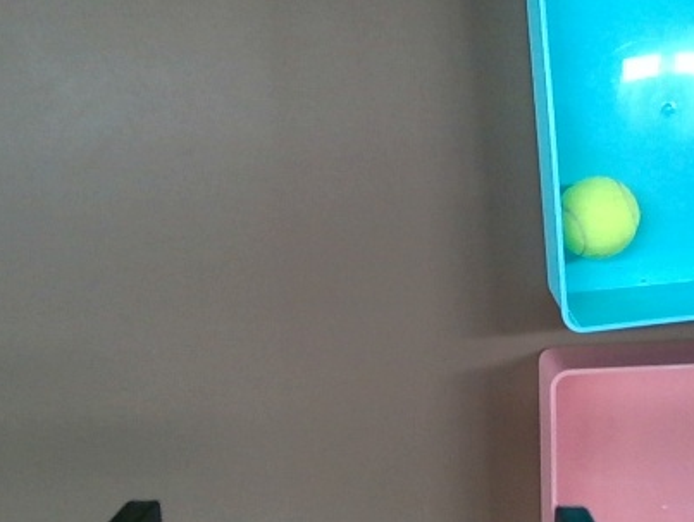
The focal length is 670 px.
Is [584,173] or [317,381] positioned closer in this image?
[584,173]

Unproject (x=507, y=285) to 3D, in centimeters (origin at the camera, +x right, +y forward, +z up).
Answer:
(14.0, 57.0, -2.1)

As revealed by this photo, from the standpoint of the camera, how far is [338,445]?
1.975 ft

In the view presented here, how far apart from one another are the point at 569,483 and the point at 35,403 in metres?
0.491

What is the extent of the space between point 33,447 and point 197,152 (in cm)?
31.2

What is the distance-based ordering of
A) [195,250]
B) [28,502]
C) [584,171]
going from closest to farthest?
[584,171] → [195,250] → [28,502]

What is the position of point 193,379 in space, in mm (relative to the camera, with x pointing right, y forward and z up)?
(-136, 608, -107)

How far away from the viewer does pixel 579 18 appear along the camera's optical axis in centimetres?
54.0

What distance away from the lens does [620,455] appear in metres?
0.578

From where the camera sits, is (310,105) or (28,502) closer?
(310,105)

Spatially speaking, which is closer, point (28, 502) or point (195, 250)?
point (195, 250)

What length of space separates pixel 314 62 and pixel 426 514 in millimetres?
412

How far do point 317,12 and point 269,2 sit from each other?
41mm

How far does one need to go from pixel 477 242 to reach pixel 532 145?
3.69 inches

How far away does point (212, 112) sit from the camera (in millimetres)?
579

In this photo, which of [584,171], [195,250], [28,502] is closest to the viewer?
[584,171]

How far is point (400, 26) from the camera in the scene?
55.4 centimetres

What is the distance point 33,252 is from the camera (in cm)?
61.0

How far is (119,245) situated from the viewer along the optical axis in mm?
601

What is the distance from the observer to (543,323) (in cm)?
57.1

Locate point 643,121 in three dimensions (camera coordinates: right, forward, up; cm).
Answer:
(25.0, 54.5, 11.8)

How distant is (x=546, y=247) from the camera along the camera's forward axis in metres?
0.554

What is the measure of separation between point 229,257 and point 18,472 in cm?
28.7
